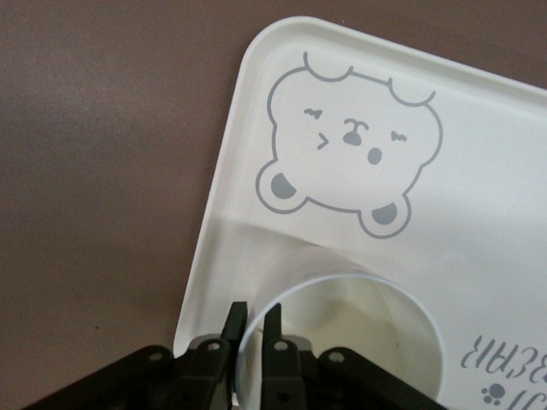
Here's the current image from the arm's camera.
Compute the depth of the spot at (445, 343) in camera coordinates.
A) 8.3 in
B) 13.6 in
A
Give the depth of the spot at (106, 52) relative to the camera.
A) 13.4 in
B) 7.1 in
B
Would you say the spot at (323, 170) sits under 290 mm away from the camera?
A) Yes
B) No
A
